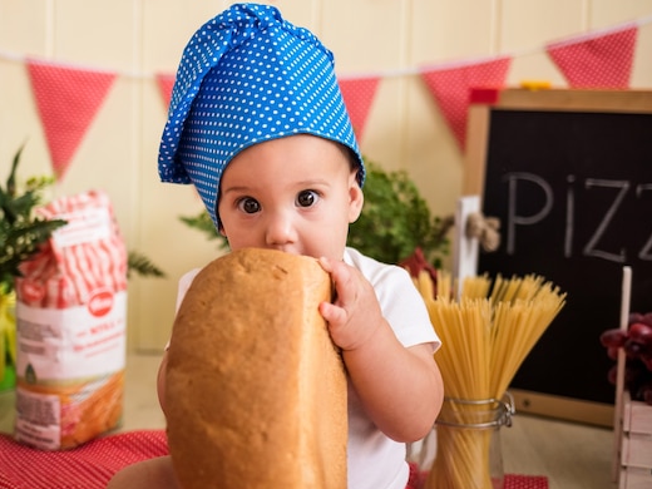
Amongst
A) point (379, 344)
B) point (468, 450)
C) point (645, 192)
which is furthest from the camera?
point (645, 192)

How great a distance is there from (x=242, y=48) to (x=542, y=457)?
84 centimetres

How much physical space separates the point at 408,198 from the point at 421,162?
0.60ft

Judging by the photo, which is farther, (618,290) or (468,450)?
(618,290)

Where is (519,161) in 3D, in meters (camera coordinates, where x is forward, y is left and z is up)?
(1.46, -0.37, 0.16)

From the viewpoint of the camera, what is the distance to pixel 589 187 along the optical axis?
1.40 metres

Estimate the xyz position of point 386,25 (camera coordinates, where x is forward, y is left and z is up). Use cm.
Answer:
(166, -13, 48)

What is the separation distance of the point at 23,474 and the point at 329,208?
0.68 meters

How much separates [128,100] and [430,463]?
1.09 meters

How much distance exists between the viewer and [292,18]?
5.49 feet

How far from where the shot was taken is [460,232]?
4.54 feet

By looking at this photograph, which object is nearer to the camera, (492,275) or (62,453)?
(62,453)

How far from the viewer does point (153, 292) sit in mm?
1775

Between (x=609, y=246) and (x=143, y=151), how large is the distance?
1023 millimetres

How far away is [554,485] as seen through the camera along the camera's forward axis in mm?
1179

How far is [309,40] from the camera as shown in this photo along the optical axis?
92 centimetres

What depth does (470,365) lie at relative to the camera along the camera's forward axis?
1.06m

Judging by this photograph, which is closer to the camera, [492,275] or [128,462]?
[128,462]

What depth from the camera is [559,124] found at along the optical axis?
1424 millimetres

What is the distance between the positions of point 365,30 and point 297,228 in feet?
3.12

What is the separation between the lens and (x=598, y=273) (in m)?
1.40

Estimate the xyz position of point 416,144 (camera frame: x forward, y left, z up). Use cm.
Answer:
(168, -20, 22)

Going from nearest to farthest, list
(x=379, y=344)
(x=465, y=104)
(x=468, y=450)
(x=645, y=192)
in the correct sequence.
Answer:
(x=379, y=344), (x=468, y=450), (x=645, y=192), (x=465, y=104)
